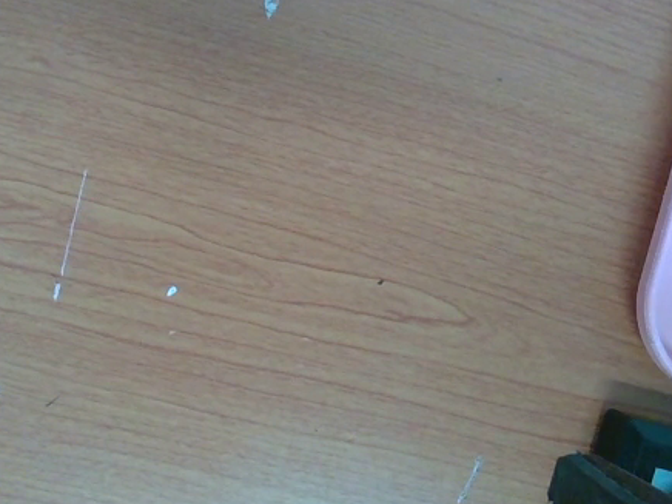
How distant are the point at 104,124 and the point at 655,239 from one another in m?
0.199

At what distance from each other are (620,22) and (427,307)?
126 millimetres

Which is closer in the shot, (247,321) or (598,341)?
(247,321)

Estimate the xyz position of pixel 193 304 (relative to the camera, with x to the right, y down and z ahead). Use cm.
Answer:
(-5.0, 1.8, 20.8)

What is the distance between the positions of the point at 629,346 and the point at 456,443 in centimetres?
7.4

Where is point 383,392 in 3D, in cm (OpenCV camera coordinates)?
(1.7, 5.1, 21.9)

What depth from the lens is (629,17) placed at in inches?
9.29

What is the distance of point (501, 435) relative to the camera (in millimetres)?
226

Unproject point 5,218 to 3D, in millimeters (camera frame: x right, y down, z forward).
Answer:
(-114, -12, 197)

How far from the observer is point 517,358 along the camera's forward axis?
22.8 cm

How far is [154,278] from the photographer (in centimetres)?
20.5

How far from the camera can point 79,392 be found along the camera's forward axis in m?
0.200

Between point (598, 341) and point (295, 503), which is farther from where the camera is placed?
point (598, 341)

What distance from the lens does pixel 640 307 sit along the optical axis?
0.227m

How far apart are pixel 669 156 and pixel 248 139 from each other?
0.156 meters

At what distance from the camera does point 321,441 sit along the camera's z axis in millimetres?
215

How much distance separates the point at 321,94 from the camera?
0.216 m

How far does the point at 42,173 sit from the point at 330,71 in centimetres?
10.7

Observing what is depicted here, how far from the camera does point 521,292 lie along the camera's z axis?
228 mm

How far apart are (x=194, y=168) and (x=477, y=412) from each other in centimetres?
13.4
